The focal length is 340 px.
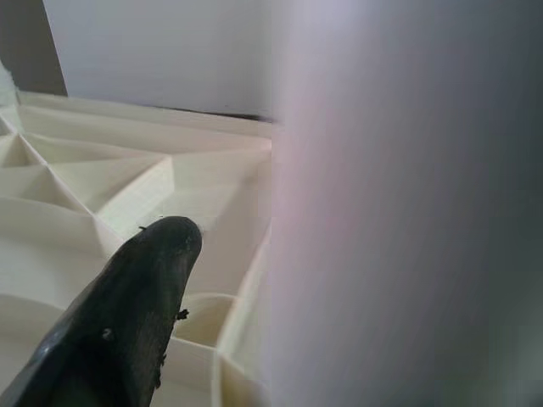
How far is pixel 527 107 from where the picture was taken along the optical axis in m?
0.097

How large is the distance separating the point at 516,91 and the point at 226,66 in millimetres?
405

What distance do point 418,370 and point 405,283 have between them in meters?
0.022

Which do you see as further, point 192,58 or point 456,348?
point 192,58

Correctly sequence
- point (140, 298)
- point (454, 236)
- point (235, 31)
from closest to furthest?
1. point (140, 298)
2. point (454, 236)
3. point (235, 31)

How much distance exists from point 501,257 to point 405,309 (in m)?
0.038

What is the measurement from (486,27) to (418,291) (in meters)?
0.078

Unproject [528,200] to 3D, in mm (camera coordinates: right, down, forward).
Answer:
(68, 0, 90)

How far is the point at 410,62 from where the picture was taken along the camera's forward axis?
0.361 feet

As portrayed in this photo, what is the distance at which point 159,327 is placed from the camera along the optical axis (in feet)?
0.232

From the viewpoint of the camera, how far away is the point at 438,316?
0.088 metres

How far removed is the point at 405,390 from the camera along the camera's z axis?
3.32 inches

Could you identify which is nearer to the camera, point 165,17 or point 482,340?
point 482,340

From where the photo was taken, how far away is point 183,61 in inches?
17.92

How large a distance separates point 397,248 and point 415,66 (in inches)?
2.26

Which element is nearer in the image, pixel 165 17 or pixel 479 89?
pixel 479 89

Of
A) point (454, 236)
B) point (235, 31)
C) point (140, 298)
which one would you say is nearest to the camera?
point (140, 298)

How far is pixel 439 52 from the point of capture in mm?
100

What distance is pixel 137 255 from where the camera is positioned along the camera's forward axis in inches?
2.85

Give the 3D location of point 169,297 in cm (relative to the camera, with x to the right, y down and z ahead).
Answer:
(-2.3, 2.2, 7.7)

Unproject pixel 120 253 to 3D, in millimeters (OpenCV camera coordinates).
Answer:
(-34, 12, 77)

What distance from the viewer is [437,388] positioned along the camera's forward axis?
0.271 ft

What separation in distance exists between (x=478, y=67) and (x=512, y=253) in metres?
0.059
